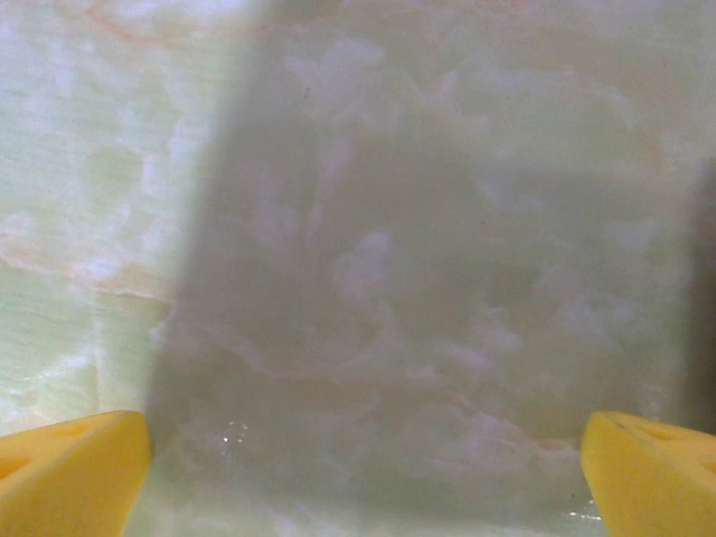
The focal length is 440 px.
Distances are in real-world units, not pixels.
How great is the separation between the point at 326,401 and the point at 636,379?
2.62 inches

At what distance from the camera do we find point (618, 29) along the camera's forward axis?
0.087 meters

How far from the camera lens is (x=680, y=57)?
8.7 cm

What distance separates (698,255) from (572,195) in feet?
0.098

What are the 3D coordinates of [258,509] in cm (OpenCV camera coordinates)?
(-2.2, 5.3, 9.6)

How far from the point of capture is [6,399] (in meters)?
0.094

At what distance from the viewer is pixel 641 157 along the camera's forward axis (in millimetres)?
89

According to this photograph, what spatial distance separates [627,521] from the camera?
80 millimetres

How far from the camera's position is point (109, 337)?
93mm

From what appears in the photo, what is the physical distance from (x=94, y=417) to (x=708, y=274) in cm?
12.7

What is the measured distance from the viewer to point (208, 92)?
0.088m

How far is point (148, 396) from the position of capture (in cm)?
9.4

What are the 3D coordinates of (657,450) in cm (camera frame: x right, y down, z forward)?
(4.9, 3.0, 7.2)

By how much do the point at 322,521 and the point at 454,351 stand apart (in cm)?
4.8

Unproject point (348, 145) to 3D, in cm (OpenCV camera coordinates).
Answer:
(-0.2, -2.5, 8.9)

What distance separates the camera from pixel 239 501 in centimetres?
9.6

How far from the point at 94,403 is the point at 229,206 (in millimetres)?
52

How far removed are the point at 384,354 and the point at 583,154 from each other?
0.058 metres
